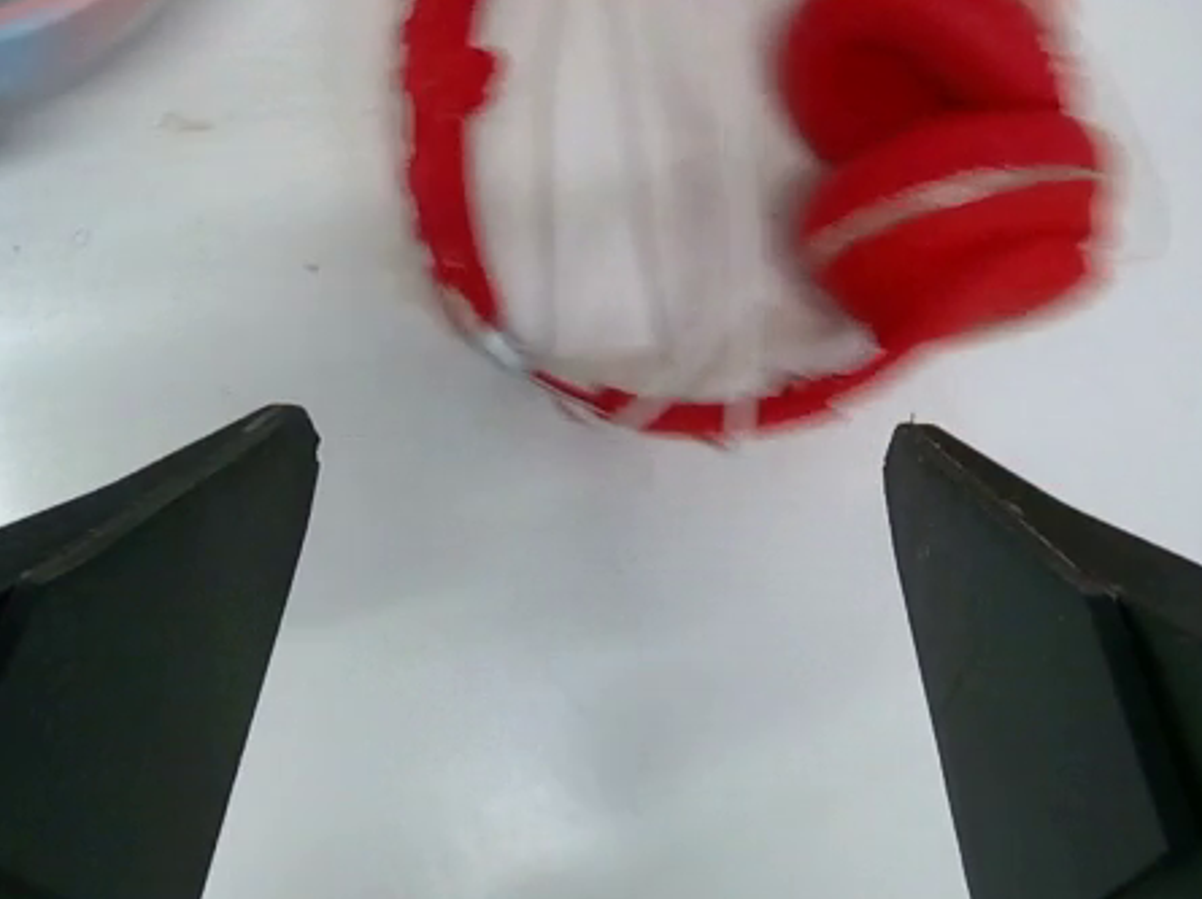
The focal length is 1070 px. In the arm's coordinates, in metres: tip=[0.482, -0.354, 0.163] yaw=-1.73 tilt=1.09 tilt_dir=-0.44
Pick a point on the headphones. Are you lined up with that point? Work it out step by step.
Headphones: pixel (935, 179)
Where the gripper would land if lowered vertically: (360, 447)
Offset right in the picture ≈ 0.125 m
Offset up in the picture ≈ 0.069 m
Picture right, in the arm's axes = (cos(yaw), sin(yaw)) = (cos(-1.73), sin(-1.73)) = (-0.159, -0.987)
Picture up, in the arm's axes = (-sin(yaw), cos(yaw)) = (0.987, -0.159)
Move = offset right × picture right + offset up × picture up = 0.125 × (-0.159, -0.987) + 0.069 × (0.987, -0.159) = (0.048, -0.134) m
Goal = tip + move = (0.482, -0.354) + (0.048, -0.134) = (0.530, -0.488) m
Length of the move = √(0.048² + (-0.134)²) = 0.142 m
Lined up (within 0.02 m)? 0.142 ≥ 0.02, so no
